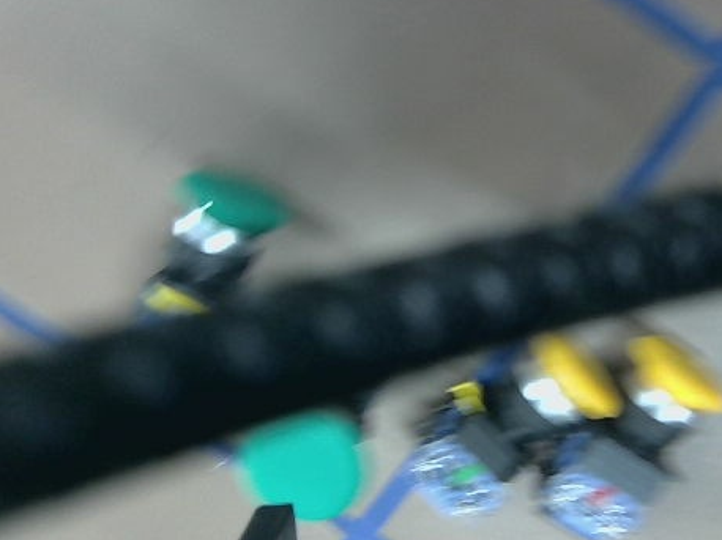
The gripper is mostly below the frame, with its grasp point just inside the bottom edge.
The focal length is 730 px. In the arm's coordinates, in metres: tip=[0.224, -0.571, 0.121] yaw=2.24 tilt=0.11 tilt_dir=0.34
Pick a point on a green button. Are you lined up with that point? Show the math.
Green button: at (237, 202)
Where the gripper would land: (501, 331)
Error right in the picture ~ -0.087 m
Error up in the picture ~ 0.058 m
Picture right, in the arm's axes = (cos(yaw), sin(yaw)) = (cos(2.24), sin(2.24)) = (-0.620, 0.784)
Picture up, in the arm's axes = (-sin(yaw), cos(yaw)) = (-0.784, -0.620)
Move = error right * picture right + error up * picture up = -0.087 * (-0.620, 0.784) + 0.058 * (-0.784, -0.620) = (0.008, -0.104) m
Target = tip + move = (0.224, -0.571) + (0.008, -0.104) = (0.232, -0.675) m
Distance to move = sqrt(0.008**2 + (-0.104)**2) = 0.104 m
Lined up (within 0.02 m)? 0.104 >= 0.02, so no
